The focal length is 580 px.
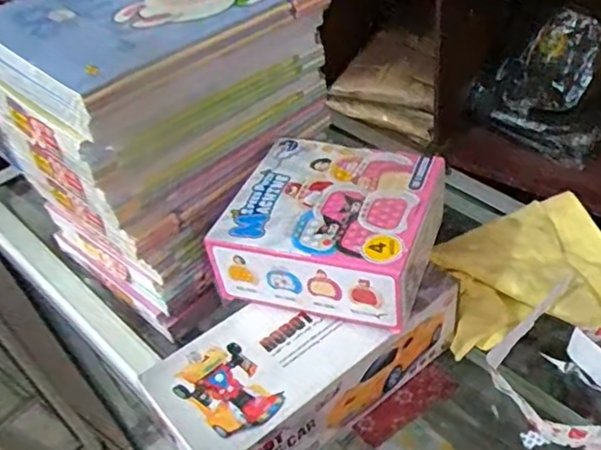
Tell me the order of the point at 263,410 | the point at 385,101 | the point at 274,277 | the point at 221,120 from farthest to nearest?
the point at 385,101
the point at 221,120
the point at 274,277
the point at 263,410

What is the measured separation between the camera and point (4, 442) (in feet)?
4.127

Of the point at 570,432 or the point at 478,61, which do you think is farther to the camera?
the point at 478,61

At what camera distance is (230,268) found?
0.414 meters

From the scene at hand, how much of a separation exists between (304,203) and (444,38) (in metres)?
0.498

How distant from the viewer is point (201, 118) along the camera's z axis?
1.449 ft

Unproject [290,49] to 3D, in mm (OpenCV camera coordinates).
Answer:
(-5, -137, 472)

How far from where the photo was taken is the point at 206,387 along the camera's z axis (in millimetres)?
388

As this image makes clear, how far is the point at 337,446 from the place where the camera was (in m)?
0.581

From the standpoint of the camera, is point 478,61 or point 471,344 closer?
point 471,344

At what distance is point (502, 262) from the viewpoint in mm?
500

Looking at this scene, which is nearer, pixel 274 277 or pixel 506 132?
pixel 274 277

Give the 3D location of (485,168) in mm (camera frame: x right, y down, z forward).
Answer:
(308, -94, 943)

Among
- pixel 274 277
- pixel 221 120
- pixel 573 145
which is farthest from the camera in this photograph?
pixel 573 145

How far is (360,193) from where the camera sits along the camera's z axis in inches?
16.70

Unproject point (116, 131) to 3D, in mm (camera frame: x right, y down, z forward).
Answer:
(-116, -59, 403)

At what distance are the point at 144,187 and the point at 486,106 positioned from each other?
0.628 metres

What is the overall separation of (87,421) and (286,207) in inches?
45.93

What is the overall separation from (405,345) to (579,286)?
18.1 centimetres

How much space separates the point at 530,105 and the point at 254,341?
2.020 ft

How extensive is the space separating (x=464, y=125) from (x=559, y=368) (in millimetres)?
538

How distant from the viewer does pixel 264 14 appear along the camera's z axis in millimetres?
443

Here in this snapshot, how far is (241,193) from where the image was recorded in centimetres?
44.1
